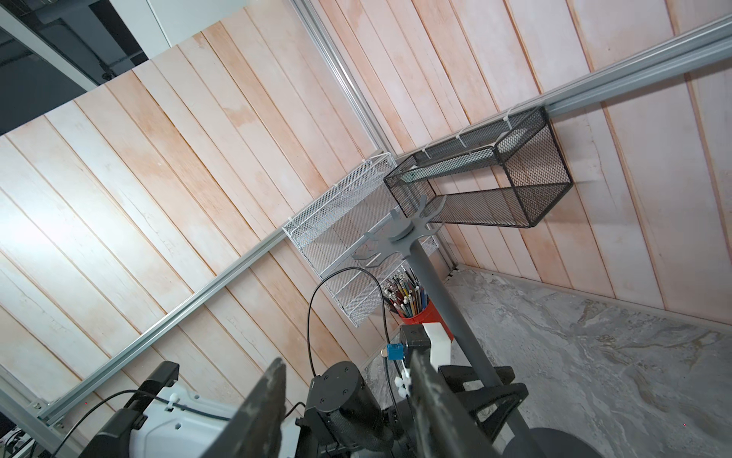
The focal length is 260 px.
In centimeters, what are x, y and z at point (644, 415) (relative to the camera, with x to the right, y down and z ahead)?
(39.4, 23.6, 34.3)

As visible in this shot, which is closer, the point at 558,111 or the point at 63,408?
the point at 558,111

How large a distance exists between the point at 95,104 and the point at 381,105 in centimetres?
67.6

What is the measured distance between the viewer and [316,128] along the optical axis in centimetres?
72.9

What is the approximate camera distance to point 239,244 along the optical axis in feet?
2.208

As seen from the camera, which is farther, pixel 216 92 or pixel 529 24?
pixel 216 92

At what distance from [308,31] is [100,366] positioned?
0.928 metres

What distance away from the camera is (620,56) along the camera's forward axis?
32.1 centimetres

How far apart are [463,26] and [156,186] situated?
72.6cm

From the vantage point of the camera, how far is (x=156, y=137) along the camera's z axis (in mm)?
612

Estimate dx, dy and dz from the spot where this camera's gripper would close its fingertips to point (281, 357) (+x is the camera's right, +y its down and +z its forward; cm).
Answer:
(-19.5, 29.1, 61.5)

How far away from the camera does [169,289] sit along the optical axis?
2.056 feet

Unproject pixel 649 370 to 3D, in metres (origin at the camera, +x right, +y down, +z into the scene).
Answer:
(0.437, 0.196, 0.373)

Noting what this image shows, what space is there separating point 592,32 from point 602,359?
1.493ft

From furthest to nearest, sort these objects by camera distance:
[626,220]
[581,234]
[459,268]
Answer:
1. [459,268]
2. [581,234]
3. [626,220]

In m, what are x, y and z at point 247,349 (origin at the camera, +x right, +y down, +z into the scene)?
(-0.278, 0.308, 0.684)

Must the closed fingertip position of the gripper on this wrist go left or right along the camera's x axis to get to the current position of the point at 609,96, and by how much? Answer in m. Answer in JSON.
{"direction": "right", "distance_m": 0.326}

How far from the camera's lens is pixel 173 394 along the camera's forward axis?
285 millimetres

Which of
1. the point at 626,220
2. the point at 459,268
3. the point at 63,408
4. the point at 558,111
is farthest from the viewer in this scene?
the point at 459,268

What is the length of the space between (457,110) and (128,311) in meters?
0.861

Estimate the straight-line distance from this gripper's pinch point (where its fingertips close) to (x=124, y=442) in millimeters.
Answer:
330

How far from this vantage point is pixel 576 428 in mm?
372

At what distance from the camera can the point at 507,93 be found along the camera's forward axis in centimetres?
44.9

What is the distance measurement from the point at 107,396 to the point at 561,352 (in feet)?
3.171

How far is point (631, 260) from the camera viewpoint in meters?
0.443

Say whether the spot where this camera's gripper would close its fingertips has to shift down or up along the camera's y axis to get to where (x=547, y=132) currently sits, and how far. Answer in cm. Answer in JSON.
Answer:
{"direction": "up", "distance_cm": 18.2}

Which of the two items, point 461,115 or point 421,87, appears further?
point 421,87
